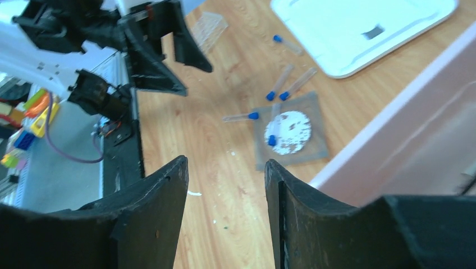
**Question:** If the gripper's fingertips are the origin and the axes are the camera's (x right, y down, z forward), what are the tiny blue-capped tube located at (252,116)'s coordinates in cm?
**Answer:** (3.7, -4.9, 29.9)

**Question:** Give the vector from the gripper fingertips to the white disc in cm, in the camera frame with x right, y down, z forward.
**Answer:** (11.0, -3.5, 27.3)

